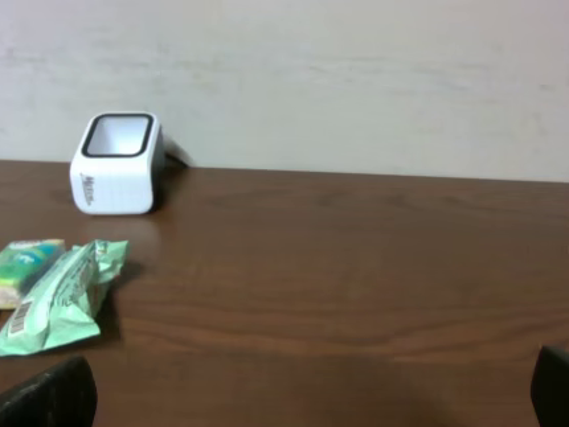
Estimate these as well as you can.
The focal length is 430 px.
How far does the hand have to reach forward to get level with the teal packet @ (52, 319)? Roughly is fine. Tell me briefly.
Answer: Something like 174 mm.
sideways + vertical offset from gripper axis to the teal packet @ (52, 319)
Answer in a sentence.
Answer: Move 178 mm to the left and 105 mm down.
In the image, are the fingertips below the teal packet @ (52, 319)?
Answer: Yes.
